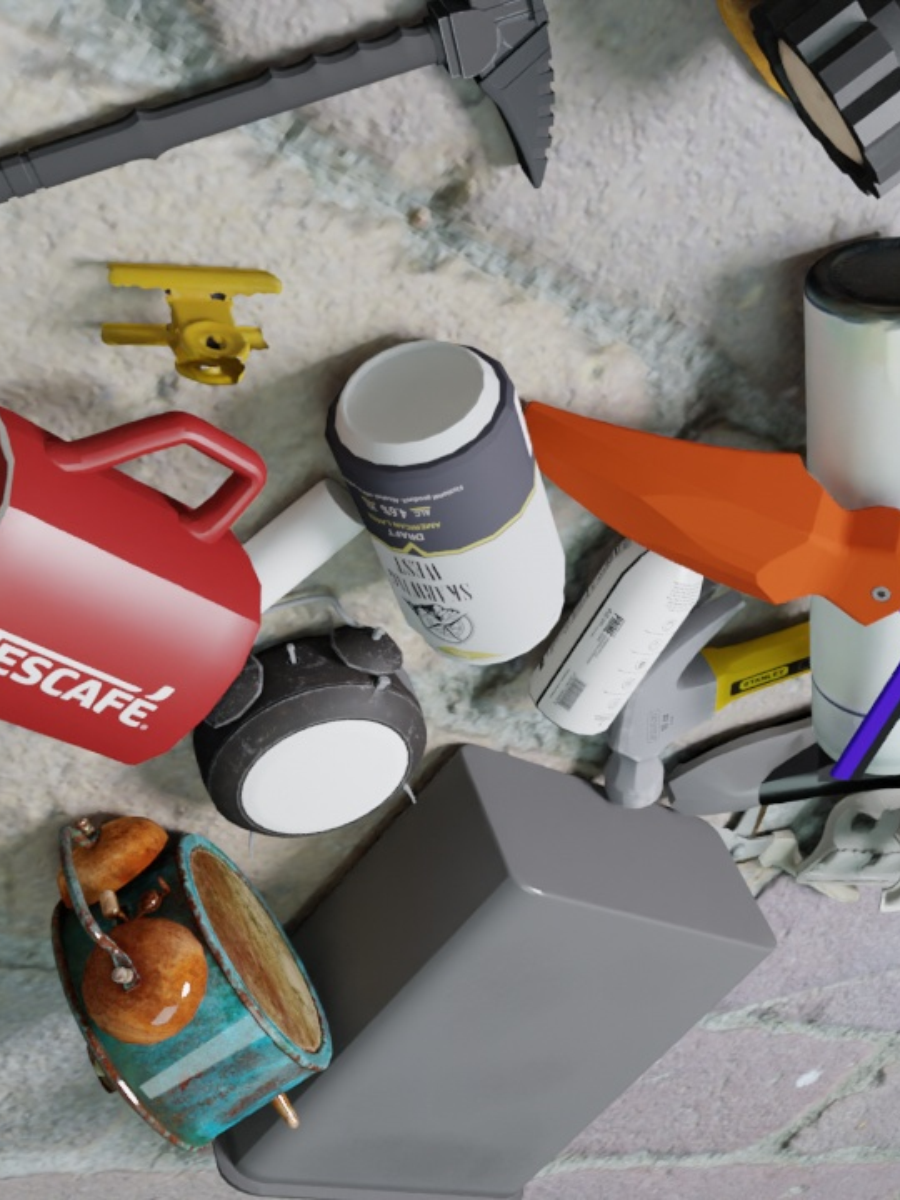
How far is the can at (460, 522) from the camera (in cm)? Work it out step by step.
Endpoints: (394, 346), (512, 660)
Real size ≈ 12.0 cm
Size in pixels = √((512 - 394)² + (660 - 346)²) = 335 px
Focal length ≈ 1530 px
Depth = focal length · real size / size in pixels = 1530 · 12.0 / 335 = 54.8 cm
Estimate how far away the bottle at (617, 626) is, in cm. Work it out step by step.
Endpoints: (667, 558), (554, 723)
Real size ≈ 8.4 cm
Size in pixels = √((667 - 554)² + (723 - 558)²) = 200 px
Depth = focal length · real size / size in pixels = 1530 · 8.4 / 200 = 64.3 cm
